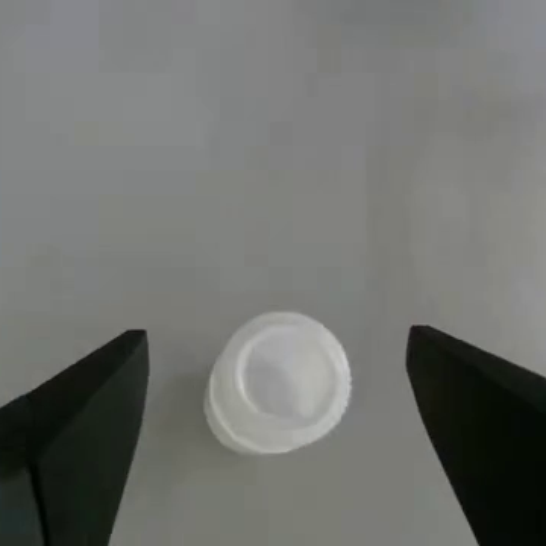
| distance, fingertips to the small white-capped bottle at (278, 382) | 9 mm. |
